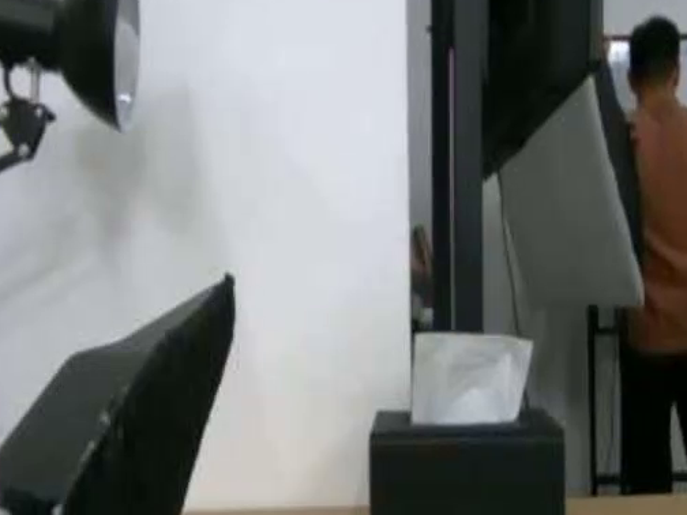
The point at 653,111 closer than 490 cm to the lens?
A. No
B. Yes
B.
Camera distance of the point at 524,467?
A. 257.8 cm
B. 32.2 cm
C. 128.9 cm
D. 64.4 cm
D.
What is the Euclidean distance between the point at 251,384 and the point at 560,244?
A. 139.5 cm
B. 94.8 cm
A.
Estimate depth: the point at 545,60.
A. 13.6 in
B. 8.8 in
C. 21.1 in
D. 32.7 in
D.
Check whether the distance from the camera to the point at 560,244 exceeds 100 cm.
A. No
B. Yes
B.
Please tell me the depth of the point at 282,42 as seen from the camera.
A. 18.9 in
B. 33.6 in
B.
